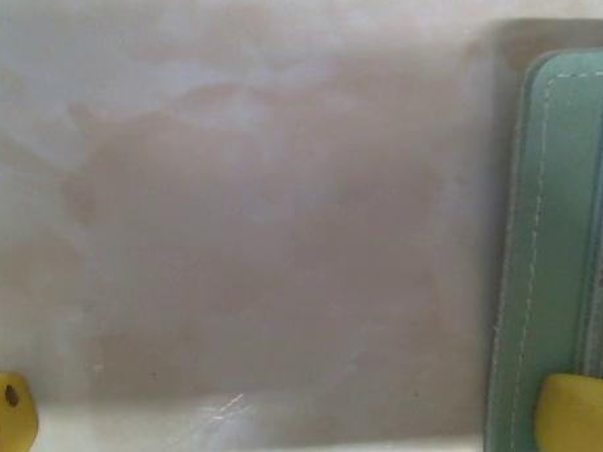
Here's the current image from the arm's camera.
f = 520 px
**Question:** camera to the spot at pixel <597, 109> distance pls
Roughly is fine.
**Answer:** Close to 8 cm.

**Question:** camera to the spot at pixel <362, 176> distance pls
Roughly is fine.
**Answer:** Close to 9 cm.

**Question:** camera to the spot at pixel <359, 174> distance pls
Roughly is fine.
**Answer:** Close to 9 cm.

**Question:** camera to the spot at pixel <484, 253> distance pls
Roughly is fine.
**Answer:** Close to 9 cm.

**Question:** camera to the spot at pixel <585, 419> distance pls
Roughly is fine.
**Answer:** Close to 8 cm.

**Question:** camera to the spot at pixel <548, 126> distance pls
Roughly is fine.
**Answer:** Close to 8 cm.

